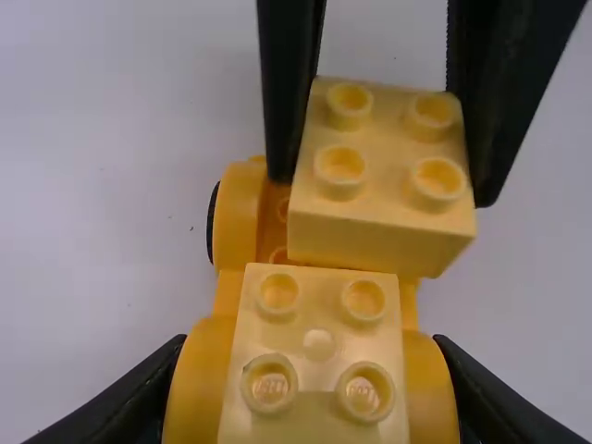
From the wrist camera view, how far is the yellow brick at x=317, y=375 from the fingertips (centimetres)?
3.2cm
